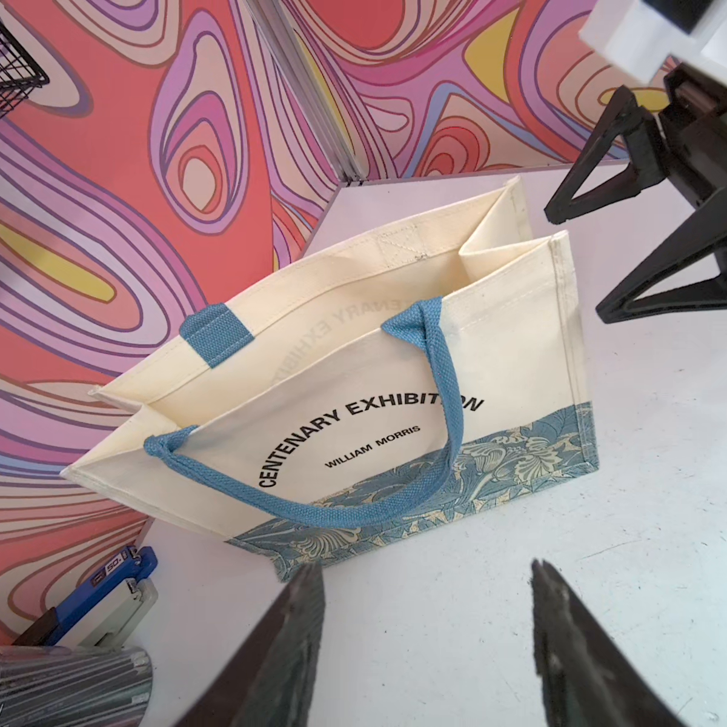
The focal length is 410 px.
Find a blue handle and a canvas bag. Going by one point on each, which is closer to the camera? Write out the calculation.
Blue handle: pixel (414, 326), depth ~ 22.7 cm
Canvas bag: pixel (357, 404), depth ~ 27.1 cm
Depths: 22.7 < 27.1
Closer to the camera: blue handle
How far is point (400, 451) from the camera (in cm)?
31.4
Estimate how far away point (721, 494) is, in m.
0.341
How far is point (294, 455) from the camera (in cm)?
29.6
